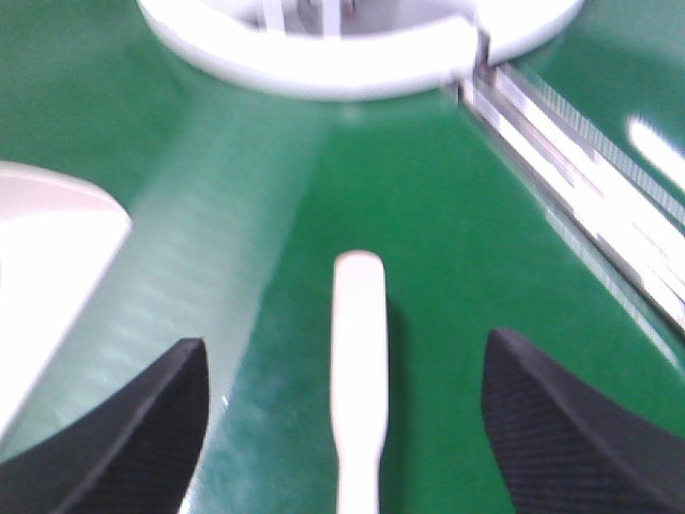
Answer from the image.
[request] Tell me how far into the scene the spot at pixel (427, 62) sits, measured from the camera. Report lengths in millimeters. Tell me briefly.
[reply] The camera sees the spot at pixel (427, 62) at a depth of 591 millimeters.
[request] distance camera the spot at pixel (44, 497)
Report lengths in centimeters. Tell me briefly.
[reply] From where the picture was taken, the spot at pixel (44, 497) is about 6.3 centimeters away.
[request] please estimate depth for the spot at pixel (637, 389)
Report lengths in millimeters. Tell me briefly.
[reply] The z-distance from the camera to the spot at pixel (637, 389) is 403 millimeters.
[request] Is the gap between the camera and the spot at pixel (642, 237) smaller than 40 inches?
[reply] Yep
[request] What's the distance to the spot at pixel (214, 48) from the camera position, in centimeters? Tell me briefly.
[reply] From the lens, the spot at pixel (214, 48) is about 60.4 centimeters away.
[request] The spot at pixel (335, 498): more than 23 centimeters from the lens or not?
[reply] Yep
